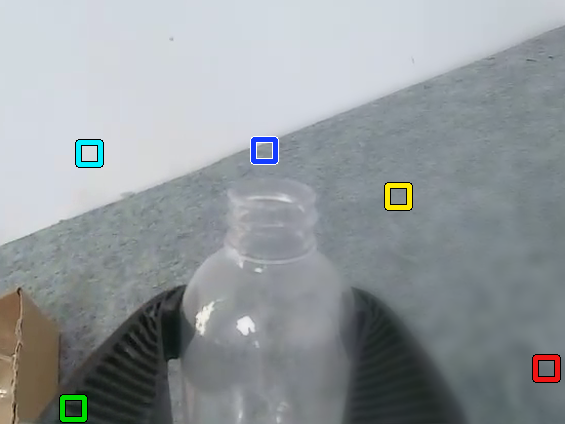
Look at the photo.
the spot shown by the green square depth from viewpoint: 8.2 cm.
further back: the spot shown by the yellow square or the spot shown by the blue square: The spot shown by the blue square.
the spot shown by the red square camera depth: 24.7 cm.
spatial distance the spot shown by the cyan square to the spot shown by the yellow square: 28.5 cm.
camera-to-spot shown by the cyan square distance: 43.4 cm.
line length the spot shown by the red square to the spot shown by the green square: 24.6 cm.
